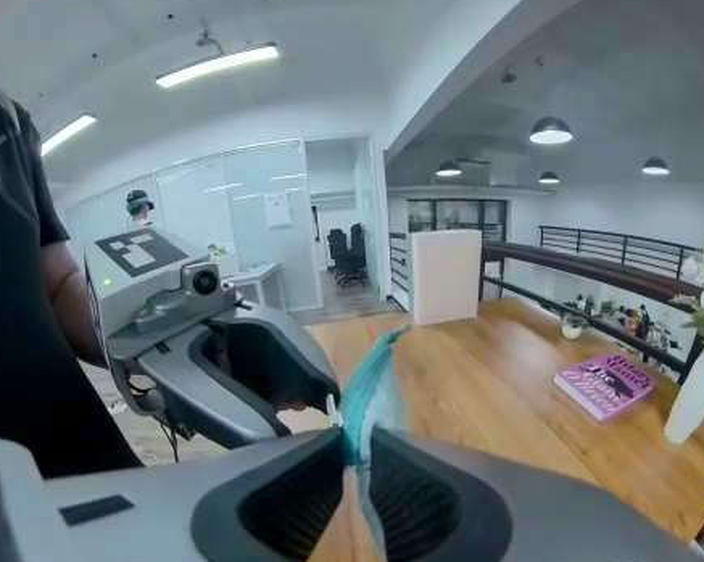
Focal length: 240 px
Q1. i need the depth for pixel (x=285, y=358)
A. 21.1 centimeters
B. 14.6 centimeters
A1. B

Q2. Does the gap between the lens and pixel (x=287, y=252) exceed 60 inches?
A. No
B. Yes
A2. B

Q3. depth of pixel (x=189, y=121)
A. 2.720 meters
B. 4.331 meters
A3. A

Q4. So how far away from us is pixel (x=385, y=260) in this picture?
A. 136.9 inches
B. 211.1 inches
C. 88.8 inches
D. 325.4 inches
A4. A

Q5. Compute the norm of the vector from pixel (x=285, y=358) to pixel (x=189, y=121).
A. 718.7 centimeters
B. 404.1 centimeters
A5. B

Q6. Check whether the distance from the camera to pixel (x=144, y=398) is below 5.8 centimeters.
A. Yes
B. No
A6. B

